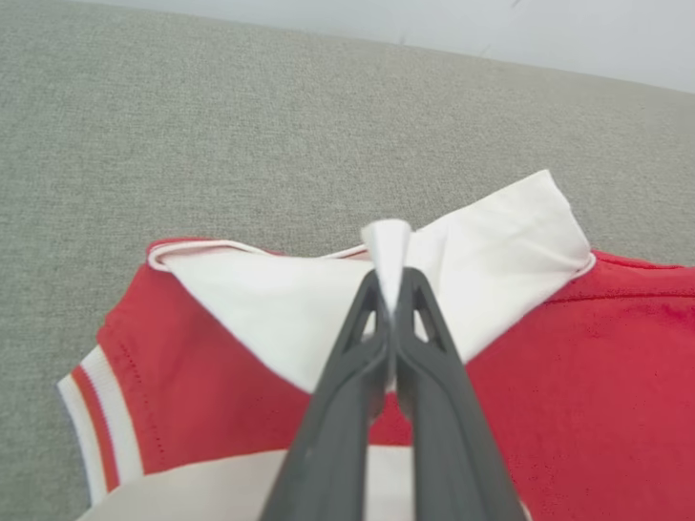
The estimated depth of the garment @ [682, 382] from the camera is 18.7 cm.
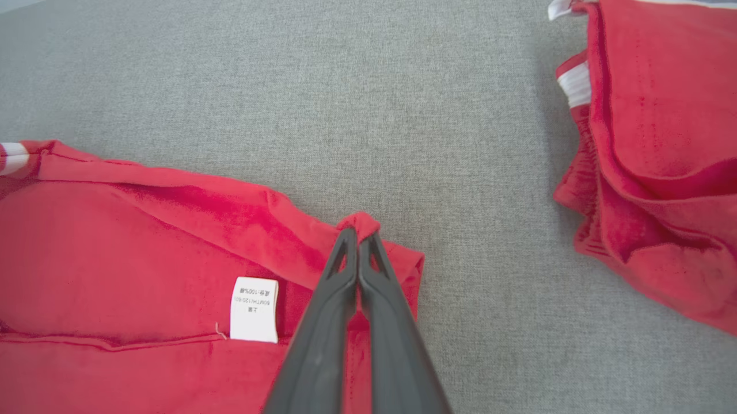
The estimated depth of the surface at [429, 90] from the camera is 16.7 cm.
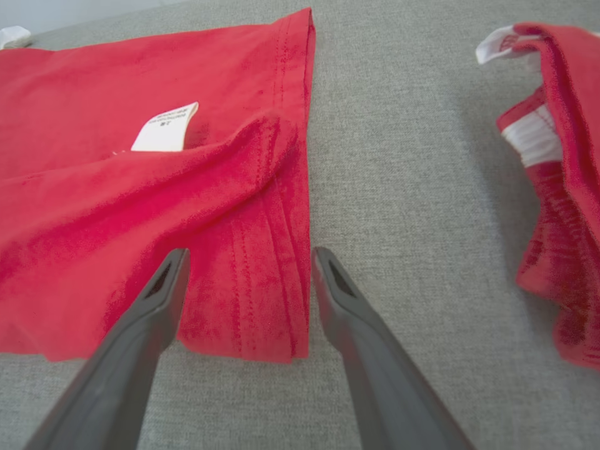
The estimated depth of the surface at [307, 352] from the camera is 11.6 cm.
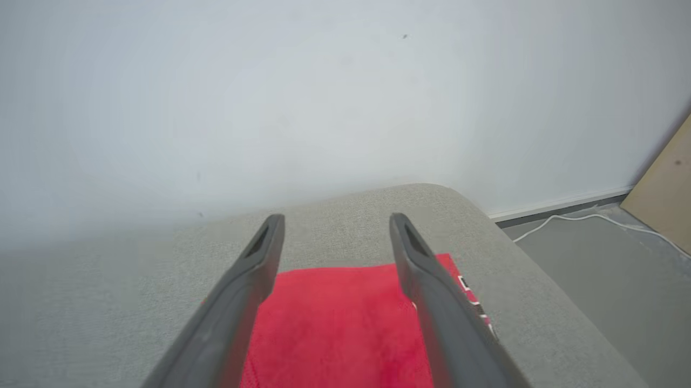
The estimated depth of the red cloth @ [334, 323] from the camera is 19.8 cm.
